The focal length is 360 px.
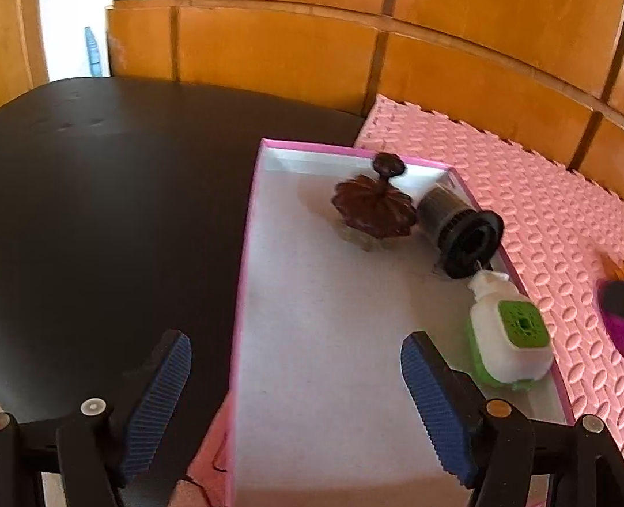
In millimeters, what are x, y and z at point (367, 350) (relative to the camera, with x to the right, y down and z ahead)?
(33, 56, 200)

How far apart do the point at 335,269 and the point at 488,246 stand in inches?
4.64

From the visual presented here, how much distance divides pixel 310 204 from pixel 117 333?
0.586 feet

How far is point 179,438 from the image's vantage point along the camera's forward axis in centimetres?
16.9

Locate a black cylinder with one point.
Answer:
(460, 229)

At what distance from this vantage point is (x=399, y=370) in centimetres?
19.4

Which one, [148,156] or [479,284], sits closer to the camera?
[479,284]

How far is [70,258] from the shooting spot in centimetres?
25.7

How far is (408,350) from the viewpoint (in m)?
0.109

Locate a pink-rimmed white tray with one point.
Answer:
(245, 298)

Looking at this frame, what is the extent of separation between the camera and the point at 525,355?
0.163 meters

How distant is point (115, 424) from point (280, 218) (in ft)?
0.704

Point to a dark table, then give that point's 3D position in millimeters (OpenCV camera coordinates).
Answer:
(66, 212), at (-249, -40, 298)

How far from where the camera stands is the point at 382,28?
1.488 ft

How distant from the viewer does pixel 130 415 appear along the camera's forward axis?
68 mm

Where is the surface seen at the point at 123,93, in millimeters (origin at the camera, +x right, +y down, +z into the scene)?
(-342, -291, 536)

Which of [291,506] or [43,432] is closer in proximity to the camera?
[43,432]

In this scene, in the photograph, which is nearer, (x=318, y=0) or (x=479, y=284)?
(x=479, y=284)

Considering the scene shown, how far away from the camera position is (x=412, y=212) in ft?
0.829

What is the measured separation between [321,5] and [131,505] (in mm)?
620
